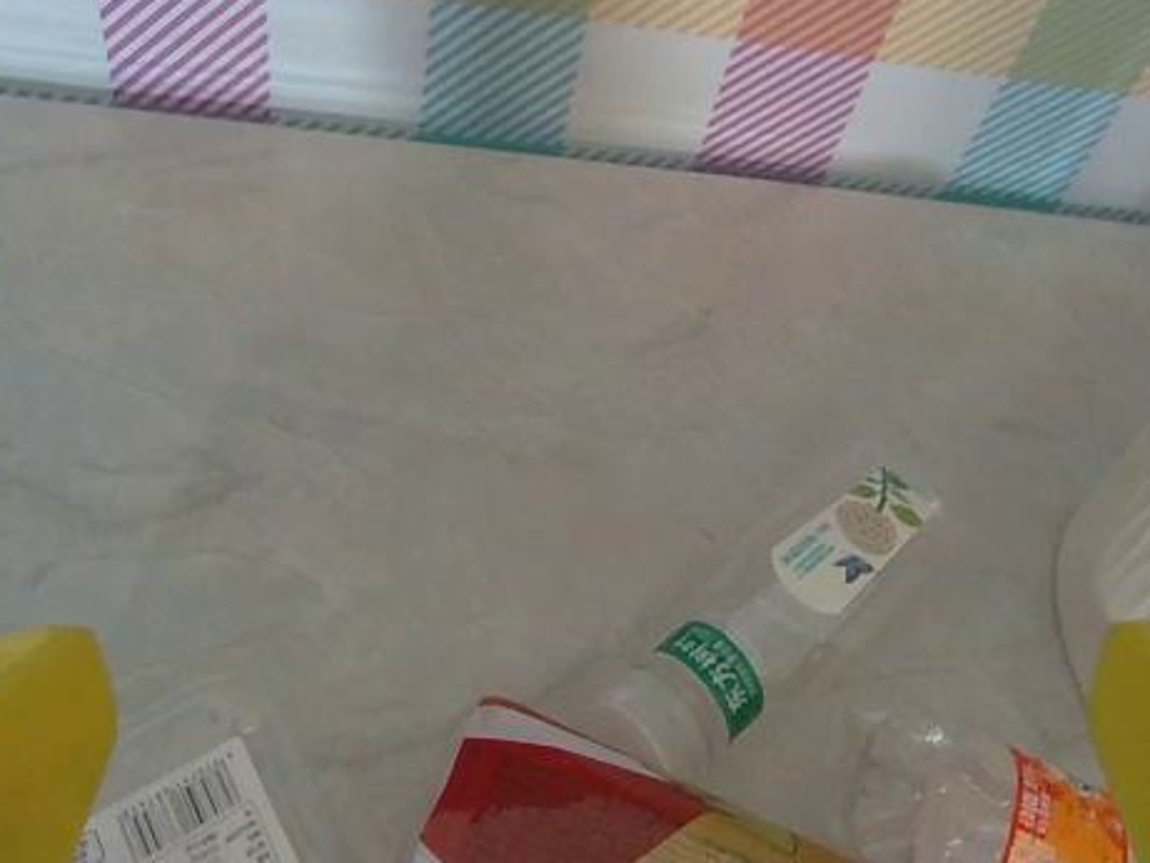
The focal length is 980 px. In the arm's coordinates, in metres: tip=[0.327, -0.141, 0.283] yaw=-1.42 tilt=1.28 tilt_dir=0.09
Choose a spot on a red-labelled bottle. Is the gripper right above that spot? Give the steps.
Red-labelled bottle: at (1056, 841)
Spot straight below the gripper: below the picture
Error right in the picture ≈ 0.192 m
Error up in the picture ≈ 0.063 m
Picture right, in the arm's axes = (cos(yaw), sin(yaw)) = (cos(-1.42), sin(-1.42)) = (0.150, -0.989)
Picture up, in the arm's axes = (-sin(yaw), cos(yaw)) = (0.989, 0.150)
Move = error right × picture right + error up × picture up = 0.192 × (0.150, -0.989) + 0.063 × (0.989, 0.150) = (0.091, -0.180) m
Goal = tip + move = (0.327, -0.141) + (0.091, -0.180) = (0.418, -0.321) m
Length of the move = √(0.091² + (-0.180)²) = 0.202 m
Lined up (within 0.02 m)? 0.202 ≥ 0.02, so no
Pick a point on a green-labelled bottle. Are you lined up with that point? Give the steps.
Green-labelled bottle: at (769, 627)
Spot straight below the gripper: below the picture
Error right in the picture ≈ 0.109 m
Error up in the picture ≈ 0.129 m
Picture right, in the arm's axes = (cos(yaw), sin(yaw)) = (cos(-1.42), sin(-1.42)) = (0.150, -0.989)
Picture up, in the arm's axes = (-sin(yaw), cos(yaw)) = (0.989, 0.150)
Move = error right × picture right + error up × picture up = 0.109 × (0.150, -0.989) + 0.129 × (0.989, 0.150) = (0.144, -0.088) m
Goal = tip + move = (0.327, -0.141) + (0.144, -0.088) = (0.471, -0.229) m
Length of the move = √(0.144² + (-0.088)²) = 0.169 m
Lined up (within 0.02 m)? 0.169 ≥ 0.02, so no
